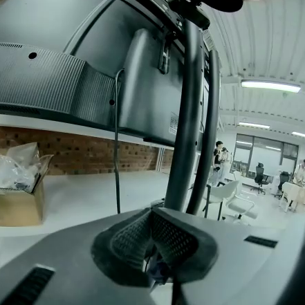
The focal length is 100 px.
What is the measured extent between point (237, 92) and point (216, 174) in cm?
241.2

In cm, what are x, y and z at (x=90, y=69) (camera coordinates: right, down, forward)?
(-11.0, -15.1, 14.3)

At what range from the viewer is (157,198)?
817 mm

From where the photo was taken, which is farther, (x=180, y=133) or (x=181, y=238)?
(x=180, y=133)

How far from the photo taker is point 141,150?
1467 millimetres

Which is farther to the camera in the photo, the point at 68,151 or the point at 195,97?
the point at 68,151

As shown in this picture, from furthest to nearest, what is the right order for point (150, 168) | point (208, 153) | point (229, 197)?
point (150, 168), point (229, 197), point (208, 153)

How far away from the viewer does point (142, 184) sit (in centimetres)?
104.9

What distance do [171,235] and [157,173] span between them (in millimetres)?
1542

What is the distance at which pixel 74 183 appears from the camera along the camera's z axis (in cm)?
68.0

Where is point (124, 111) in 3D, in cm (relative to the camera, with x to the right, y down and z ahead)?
(-5.5, -8.0, 19.3)

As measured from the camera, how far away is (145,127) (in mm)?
224

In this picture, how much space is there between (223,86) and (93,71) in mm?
3224

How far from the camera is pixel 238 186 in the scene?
1174 mm

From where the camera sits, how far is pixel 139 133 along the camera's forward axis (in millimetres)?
224

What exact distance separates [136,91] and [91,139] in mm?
940

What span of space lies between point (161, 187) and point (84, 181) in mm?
745

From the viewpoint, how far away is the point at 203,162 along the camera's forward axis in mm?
377

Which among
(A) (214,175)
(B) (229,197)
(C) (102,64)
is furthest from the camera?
(A) (214,175)

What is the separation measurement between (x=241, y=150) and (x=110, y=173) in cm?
547.0

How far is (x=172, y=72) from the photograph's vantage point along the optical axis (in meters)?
0.277

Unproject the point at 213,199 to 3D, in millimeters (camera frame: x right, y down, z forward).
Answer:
(842, 633, 1238)

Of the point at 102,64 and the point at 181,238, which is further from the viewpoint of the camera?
the point at 102,64
